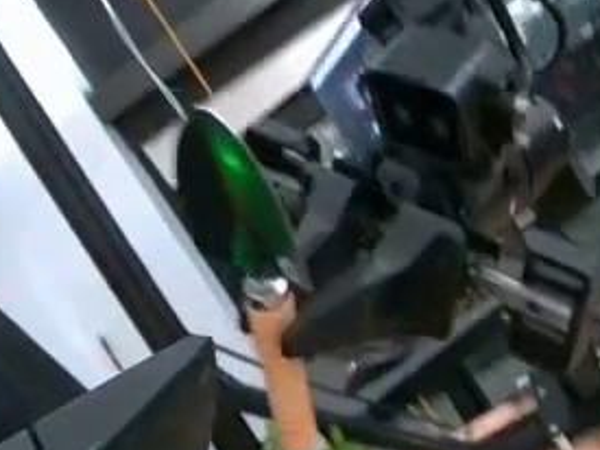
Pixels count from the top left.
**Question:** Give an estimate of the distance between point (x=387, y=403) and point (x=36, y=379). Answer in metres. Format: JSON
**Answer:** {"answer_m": 2.43}

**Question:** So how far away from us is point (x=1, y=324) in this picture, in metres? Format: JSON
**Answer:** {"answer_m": 3.32}

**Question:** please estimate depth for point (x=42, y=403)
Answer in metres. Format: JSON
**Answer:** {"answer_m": 2.96}

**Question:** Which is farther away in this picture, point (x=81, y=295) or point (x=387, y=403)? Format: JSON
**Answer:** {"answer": "point (x=81, y=295)"}

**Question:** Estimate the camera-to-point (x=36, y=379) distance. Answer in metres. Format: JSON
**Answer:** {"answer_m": 3.12}

